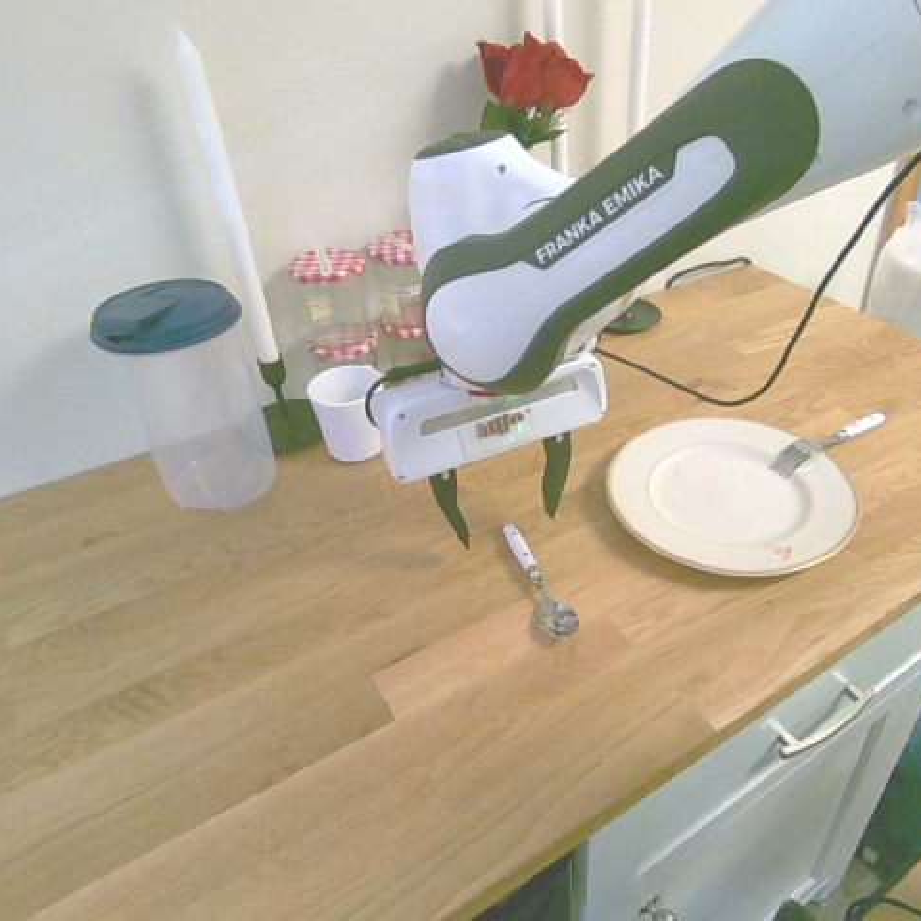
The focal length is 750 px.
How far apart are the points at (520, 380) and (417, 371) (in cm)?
17.0
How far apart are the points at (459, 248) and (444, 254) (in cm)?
1.3
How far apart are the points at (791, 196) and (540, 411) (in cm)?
32.5
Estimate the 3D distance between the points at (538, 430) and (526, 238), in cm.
27.1
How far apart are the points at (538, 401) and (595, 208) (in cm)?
27.9
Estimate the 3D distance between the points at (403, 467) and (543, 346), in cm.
23.2
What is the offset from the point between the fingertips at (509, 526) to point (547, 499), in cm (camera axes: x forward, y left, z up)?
-0.2, -3.7, 2.6
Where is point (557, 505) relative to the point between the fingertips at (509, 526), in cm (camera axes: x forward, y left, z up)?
-0.2, -4.6, 2.0
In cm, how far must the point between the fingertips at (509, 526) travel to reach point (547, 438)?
10.2
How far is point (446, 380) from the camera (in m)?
0.598
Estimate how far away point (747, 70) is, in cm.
32.6
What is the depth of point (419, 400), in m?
0.591
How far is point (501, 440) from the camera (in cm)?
64.4
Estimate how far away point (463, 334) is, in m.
0.435
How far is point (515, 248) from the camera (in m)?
0.405
